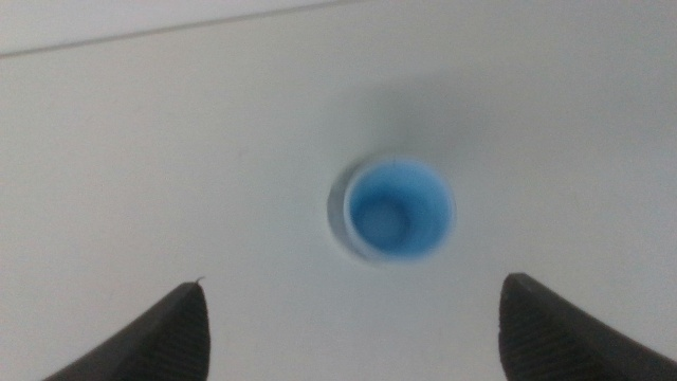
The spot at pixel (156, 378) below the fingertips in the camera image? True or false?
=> true
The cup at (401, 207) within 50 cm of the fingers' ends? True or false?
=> true
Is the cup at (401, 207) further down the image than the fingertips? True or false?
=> false
